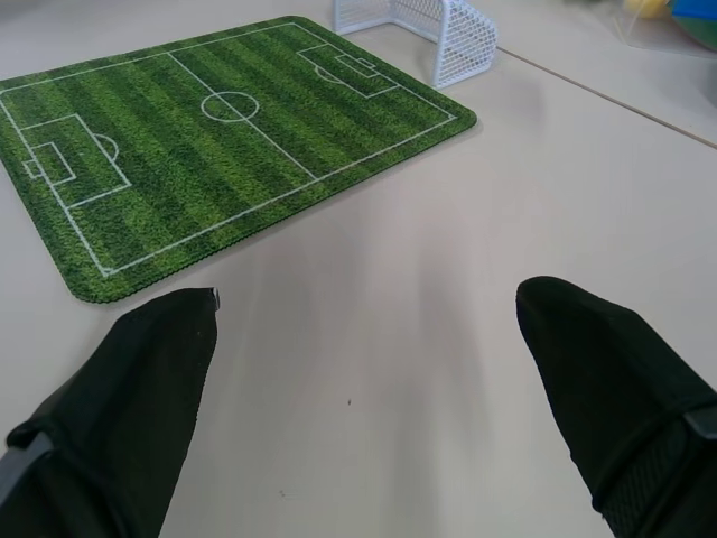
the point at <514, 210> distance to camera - 219 millimeters.
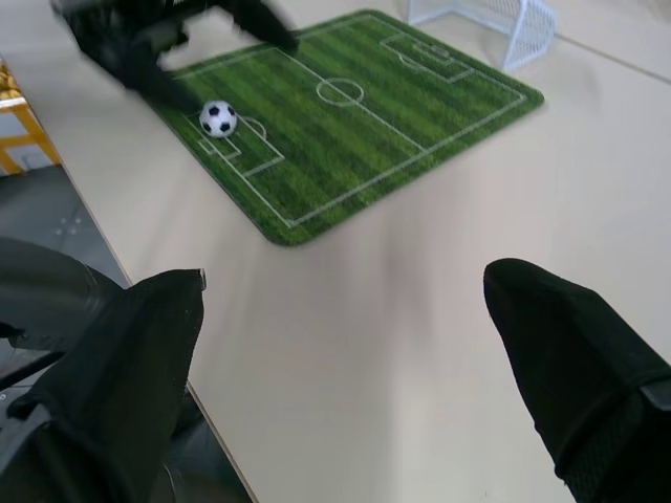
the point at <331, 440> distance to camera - 157 millimeters.
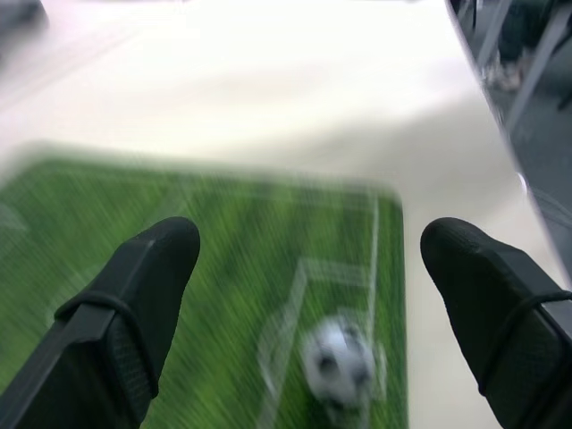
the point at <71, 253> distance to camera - 179 millimeters.
